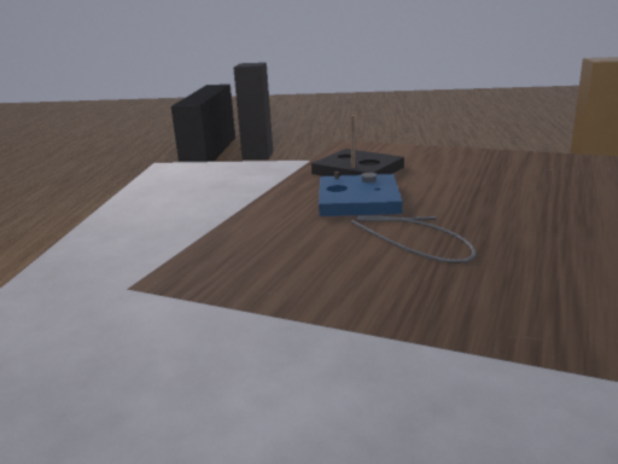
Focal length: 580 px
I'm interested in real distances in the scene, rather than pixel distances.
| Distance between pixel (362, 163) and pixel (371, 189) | 4.0 in |
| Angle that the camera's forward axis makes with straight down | 67 degrees |
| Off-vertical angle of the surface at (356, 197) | 89 degrees |
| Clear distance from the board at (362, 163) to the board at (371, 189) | 0.2 in |
